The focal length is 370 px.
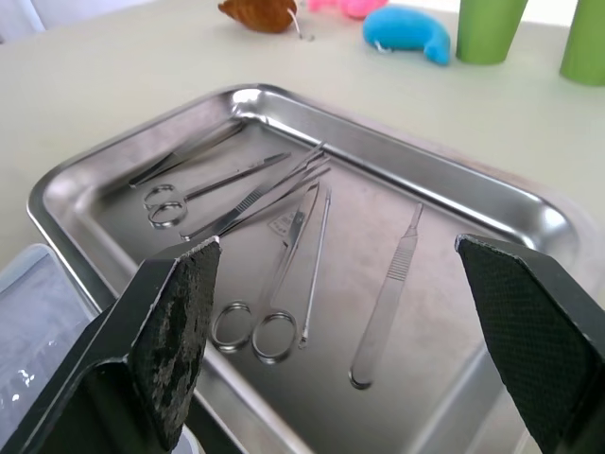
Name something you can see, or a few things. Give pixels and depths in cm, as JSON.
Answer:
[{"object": "instruments", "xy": [295, 228], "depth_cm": 22.3}]

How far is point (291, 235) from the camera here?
8.61 inches

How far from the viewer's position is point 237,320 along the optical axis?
0.179m

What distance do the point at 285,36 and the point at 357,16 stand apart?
0.108 meters

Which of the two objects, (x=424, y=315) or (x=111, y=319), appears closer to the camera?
(x=111, y=319)

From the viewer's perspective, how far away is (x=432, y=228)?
0.216m

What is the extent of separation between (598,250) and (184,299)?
0.179m

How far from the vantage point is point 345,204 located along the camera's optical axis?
23.6 cm

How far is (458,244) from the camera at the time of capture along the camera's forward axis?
0.338 ft

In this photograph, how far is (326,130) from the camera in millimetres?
278

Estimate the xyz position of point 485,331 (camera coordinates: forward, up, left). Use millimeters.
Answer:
(88, -26, -44)

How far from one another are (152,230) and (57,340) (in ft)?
0.262

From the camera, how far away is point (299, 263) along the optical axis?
0.667 feet

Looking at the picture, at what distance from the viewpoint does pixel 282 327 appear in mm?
174

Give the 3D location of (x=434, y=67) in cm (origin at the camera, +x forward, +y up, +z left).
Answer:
(39.4, 16.6, -14.2)

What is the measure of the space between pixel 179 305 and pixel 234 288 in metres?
0.124

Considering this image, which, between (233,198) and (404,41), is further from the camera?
(404,41)
